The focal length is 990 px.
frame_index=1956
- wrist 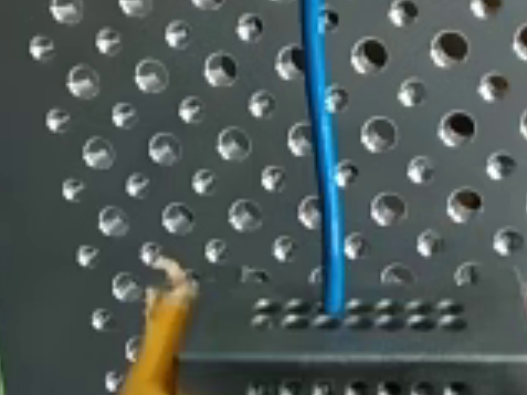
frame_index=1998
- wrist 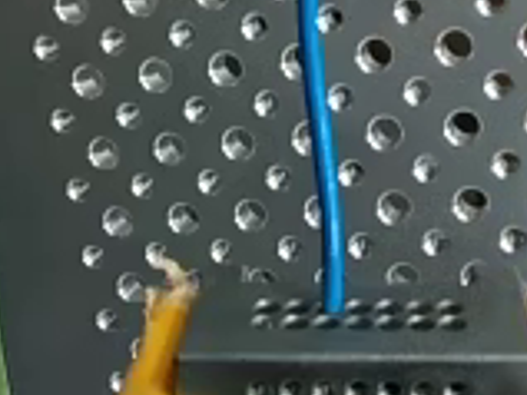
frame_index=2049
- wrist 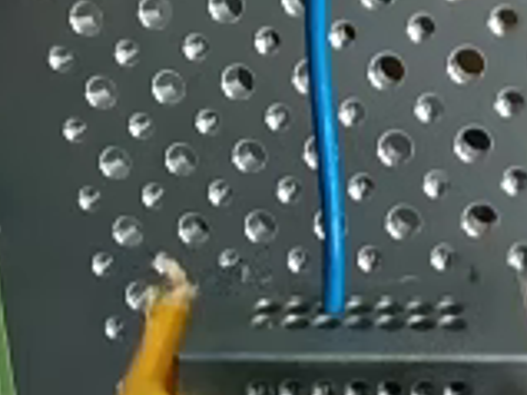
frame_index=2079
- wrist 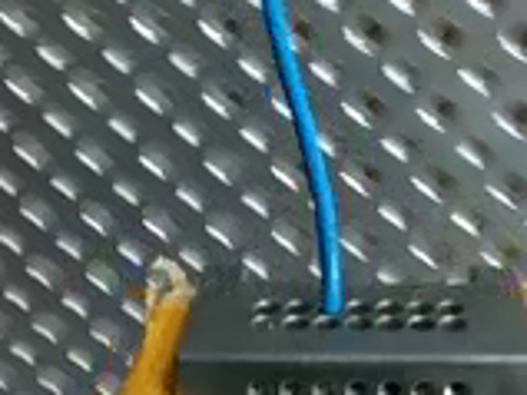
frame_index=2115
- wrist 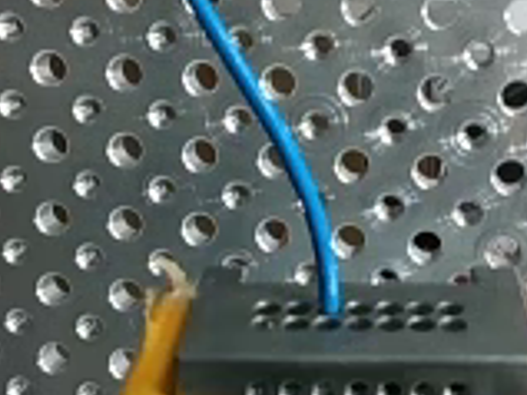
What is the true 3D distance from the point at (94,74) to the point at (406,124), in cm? 8.1
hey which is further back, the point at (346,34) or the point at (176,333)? point at (346,34)
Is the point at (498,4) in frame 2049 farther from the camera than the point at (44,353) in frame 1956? nope
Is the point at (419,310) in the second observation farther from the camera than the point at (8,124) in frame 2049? nope
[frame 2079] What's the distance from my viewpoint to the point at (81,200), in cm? 30.3
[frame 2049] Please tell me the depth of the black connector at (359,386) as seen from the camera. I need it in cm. 11.1
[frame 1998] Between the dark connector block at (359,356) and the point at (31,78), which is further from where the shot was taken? point at (31,78)
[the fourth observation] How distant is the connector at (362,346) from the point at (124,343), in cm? 21.5
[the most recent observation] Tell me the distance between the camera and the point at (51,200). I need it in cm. 27.2
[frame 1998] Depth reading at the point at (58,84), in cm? 27.7
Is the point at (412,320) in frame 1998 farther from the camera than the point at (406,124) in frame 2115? nope
